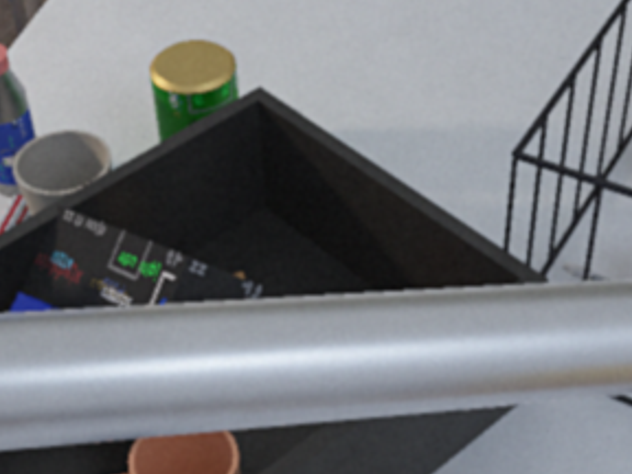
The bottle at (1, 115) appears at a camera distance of 107 centimetres.
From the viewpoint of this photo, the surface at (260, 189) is 110 centimetres away.
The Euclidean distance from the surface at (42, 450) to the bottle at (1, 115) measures 30 centimetres.
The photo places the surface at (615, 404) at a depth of 96 centimetres.
